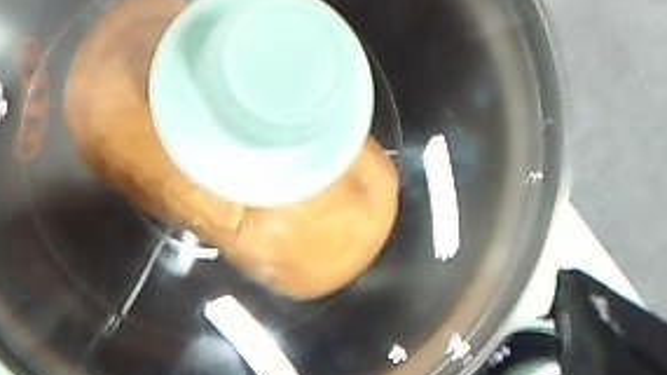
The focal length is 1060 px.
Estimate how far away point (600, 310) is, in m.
0.107
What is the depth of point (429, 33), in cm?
27.2
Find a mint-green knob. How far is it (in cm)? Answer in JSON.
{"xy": [260, 85], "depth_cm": 20.9}
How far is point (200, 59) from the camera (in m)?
0.218
